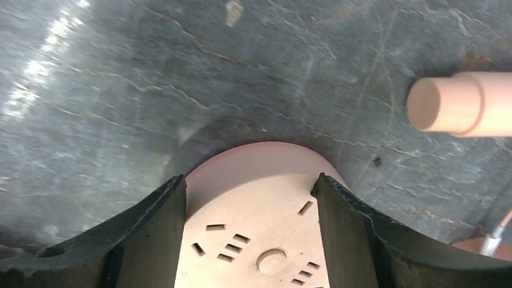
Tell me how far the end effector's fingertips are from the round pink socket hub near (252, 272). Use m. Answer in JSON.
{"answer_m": 0.048}
